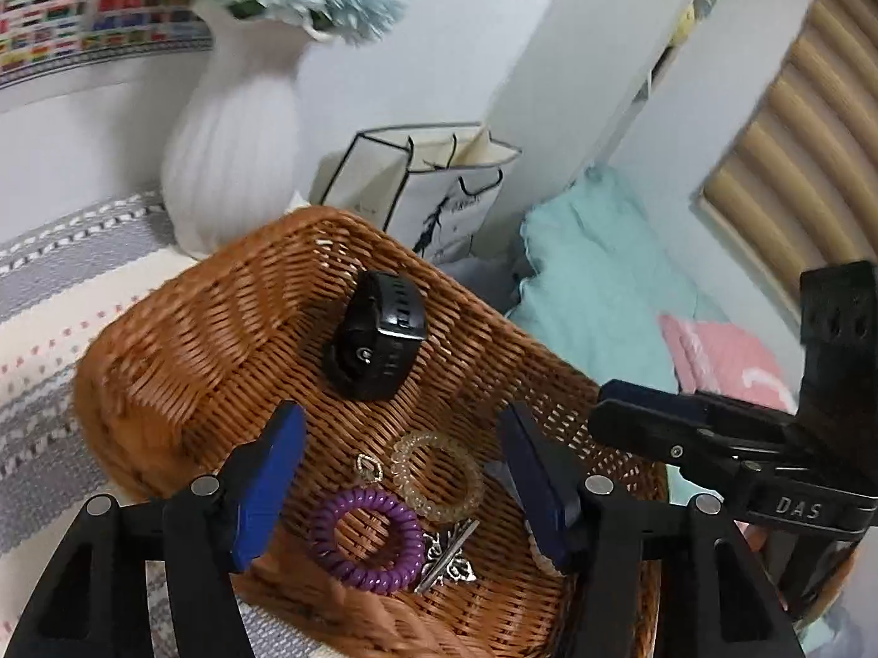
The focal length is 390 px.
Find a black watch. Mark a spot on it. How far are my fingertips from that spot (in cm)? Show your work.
Where the fingertips would meet: pixel (406, 406), depth ≈ 13.1 cm
Black watch: pixel (377, 343), depth ≈ 17.3 cm
Forward = object depth - fingertip depth = 17.3 - 13.1 = 4.2 cm
Right of the fingertips ≈ -1.3 cm
Down from the fingertips ≈ -1.7 cm
Distance = sqrt(forward^2 + right^2 + down^2) = sqrt(4.2^2 + (-1.3)^2 + (-1.7)^2) = 4.7 cm
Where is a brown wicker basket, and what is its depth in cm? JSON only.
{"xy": [206, 327], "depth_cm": 16.9}
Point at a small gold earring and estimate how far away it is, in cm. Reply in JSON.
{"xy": [369, 466], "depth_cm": 17.9}
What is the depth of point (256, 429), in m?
0.177
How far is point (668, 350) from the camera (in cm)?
57.6
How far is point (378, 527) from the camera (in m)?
0.160
